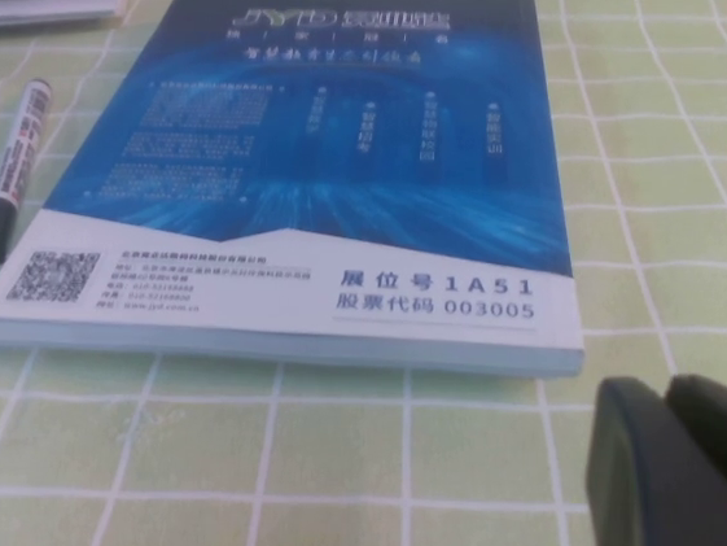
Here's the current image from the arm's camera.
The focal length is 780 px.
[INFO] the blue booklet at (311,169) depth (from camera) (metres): 0.337
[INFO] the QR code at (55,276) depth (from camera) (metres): 0.291
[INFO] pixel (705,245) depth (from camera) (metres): 0.341
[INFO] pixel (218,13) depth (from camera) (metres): 0.454
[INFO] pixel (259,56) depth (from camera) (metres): 0.415
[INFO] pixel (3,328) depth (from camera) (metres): 0.279
